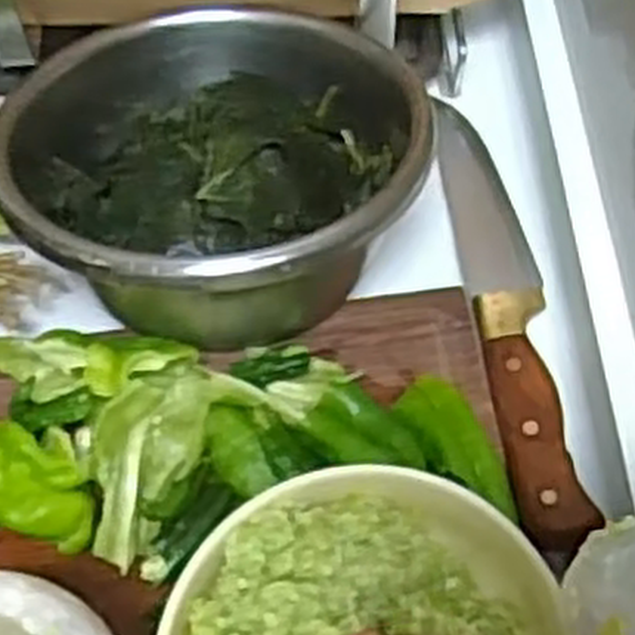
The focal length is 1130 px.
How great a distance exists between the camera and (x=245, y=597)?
42.4 cm

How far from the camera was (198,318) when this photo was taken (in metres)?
0.50

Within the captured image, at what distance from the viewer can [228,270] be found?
493 millimetres

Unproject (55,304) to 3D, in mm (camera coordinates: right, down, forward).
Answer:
(-131, -7, 572)

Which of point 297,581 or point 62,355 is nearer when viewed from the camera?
point 297,581

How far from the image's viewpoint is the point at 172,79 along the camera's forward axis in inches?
22.80

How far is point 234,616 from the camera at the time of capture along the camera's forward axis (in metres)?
0.43

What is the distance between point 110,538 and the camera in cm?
47.2

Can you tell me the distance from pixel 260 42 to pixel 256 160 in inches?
3.45

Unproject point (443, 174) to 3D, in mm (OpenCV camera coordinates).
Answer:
(70, -79, 616)

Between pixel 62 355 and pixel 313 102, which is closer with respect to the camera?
pixel 62 355

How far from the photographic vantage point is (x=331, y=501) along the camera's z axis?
17.75 inches

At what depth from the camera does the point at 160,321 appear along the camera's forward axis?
0.50 m

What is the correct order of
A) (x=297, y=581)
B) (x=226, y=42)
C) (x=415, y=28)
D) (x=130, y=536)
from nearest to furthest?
(x=297, y=581)
(x=130, y=536)
(x=226, y=42)
(x=415, y=28)

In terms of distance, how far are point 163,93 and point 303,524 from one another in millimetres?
258

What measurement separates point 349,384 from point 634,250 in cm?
15.6

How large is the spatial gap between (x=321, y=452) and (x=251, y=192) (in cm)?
11.6

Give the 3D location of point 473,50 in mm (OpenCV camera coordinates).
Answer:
(93, -159, 660)

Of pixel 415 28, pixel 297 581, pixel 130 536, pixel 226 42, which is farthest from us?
pixel 415 28

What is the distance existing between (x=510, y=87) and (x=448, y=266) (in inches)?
4.82

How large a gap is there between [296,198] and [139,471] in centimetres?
13.6

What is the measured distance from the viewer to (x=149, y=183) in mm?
507
